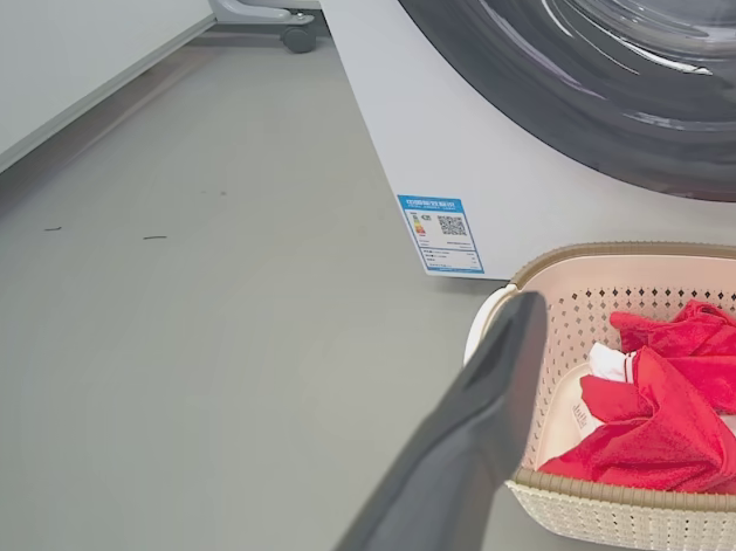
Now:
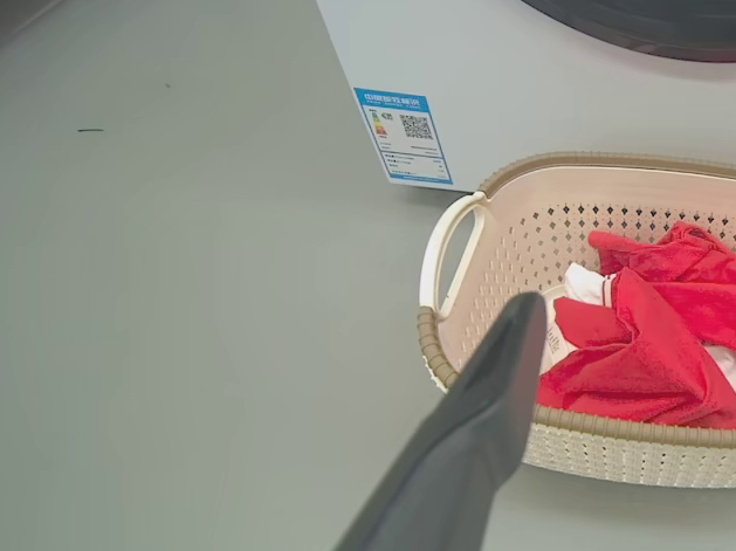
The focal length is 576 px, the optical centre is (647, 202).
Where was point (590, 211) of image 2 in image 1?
[610, 294]
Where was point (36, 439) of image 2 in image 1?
[113, 527]
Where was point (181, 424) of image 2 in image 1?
[244, 509]
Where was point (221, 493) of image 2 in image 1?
out of view
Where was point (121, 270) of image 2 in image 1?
[186, 367]
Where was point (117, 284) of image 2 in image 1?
[183, 380]
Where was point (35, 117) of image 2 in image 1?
[107, 228]
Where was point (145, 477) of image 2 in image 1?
out of view
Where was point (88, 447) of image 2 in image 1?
[160, 533]
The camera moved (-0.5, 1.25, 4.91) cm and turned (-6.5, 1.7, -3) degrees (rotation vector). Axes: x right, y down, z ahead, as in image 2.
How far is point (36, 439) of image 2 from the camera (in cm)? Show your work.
Match in image 1: (113, 527)
Lens distortion: too large to triangulate
Depth by eye ~ 36.3 cm
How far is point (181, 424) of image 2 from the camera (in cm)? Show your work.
Match in image 1: (244, 509)
Lens distortion: too large to triangulate
Depth by eye ~ 38.9 cm
